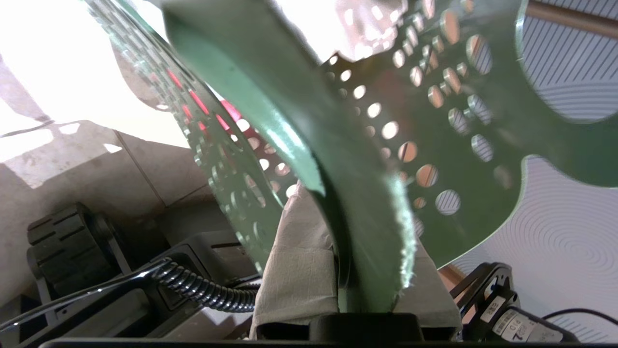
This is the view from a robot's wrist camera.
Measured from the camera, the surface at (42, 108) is 36cm away.
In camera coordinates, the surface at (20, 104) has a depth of 35cm.
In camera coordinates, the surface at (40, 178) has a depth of 38cm.
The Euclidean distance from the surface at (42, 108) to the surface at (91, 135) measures 6cm.
